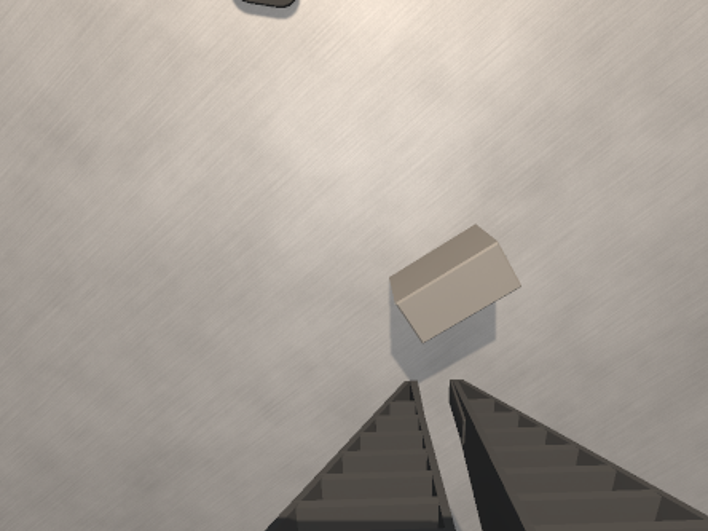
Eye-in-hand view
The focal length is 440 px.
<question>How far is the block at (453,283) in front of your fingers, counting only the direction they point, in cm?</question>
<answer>4.5</answer>
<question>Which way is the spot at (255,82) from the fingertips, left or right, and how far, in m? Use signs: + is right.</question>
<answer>-0.067</answer>
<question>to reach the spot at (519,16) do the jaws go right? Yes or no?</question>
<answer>Yes.</answer>
